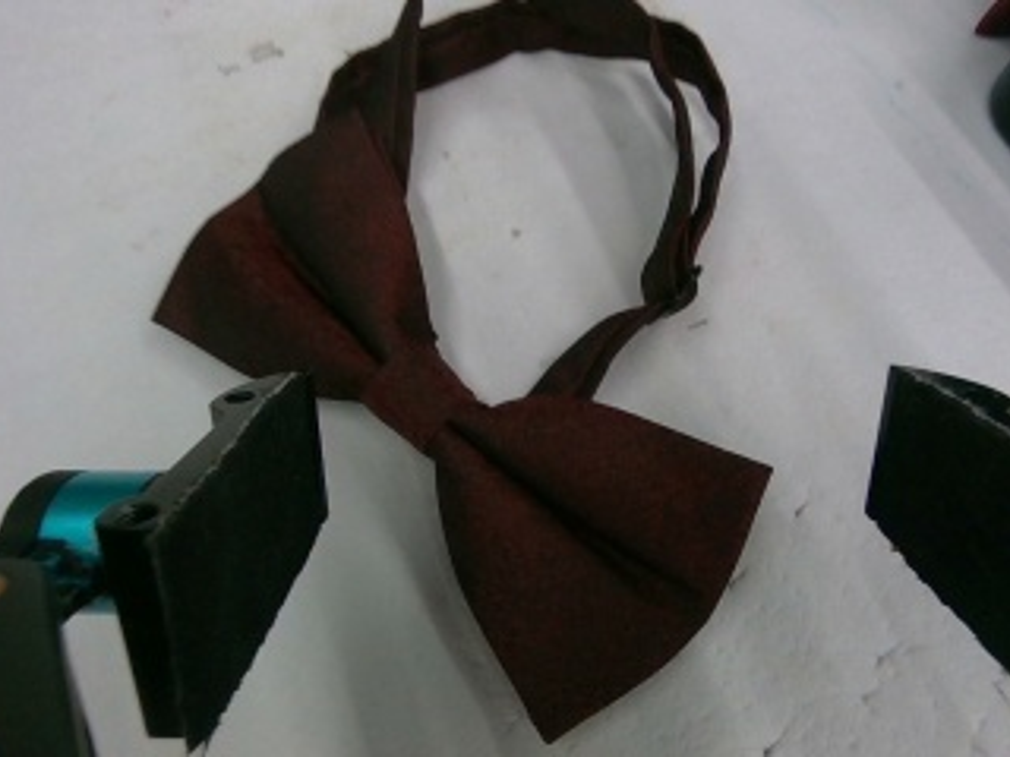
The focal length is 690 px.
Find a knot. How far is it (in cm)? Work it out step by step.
Location: (415, 392)
Edge pixels: (386, 361), (444, 423)
Apparent span = √((444 - 386)² + (423 - 361)²) = 85 px
Actual span ≈ 1.5 cm
Depth = focal length × actual span / apparent span = 690 × 1.5 / 85 = 12.2 cm
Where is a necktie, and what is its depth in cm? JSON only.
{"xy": [594, 506], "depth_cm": 11.6}
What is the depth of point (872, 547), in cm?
12.9
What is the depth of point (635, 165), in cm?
16.2
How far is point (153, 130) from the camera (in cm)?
16.4
